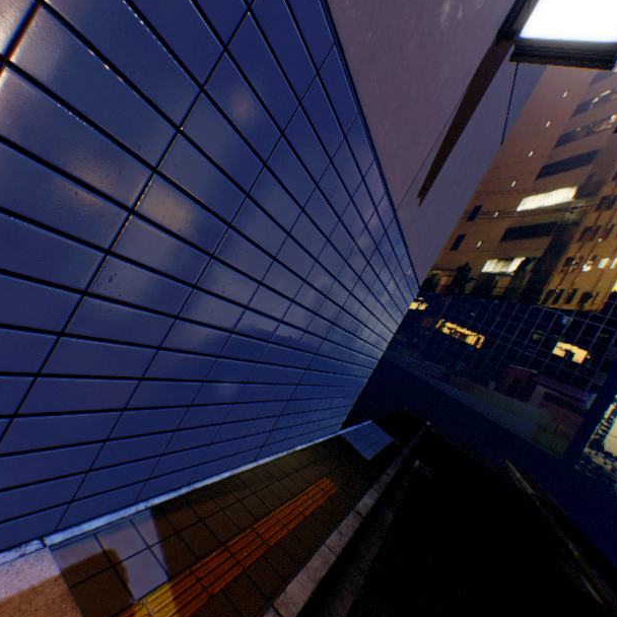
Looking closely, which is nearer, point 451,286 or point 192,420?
point 192,420

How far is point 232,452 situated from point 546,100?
1819 inches

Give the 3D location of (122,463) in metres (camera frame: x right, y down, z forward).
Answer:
(-1.61, 1.33, 2.80)

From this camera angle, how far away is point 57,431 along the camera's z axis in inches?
85.3

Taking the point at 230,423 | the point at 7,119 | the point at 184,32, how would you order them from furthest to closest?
the point at 230,423 > the point at 184,32 > the point at 7,119

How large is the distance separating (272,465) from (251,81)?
17.2ft

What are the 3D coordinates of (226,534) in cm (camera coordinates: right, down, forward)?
(-88, 243, 352)

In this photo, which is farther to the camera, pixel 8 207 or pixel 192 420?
pixel 192 420

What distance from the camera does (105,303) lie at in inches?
79.5

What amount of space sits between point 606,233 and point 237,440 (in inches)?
1045

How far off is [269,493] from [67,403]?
3350 mm

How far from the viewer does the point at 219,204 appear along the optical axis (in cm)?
237

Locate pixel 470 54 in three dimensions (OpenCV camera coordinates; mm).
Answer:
(2328, -3663, 4659)

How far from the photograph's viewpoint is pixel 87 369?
2135mm

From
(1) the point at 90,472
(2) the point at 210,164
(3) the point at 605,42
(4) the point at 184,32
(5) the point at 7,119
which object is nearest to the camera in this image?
(5) the point at 7,119

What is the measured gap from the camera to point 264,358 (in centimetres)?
392

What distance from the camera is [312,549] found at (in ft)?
13.2

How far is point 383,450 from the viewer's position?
31.8ft

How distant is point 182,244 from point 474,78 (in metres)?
5.63

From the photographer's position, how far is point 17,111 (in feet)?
4.40

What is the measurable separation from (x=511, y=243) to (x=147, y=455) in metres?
32.1

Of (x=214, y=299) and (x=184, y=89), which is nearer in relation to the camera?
(x=184, y=89)

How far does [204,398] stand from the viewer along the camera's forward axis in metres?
3.32
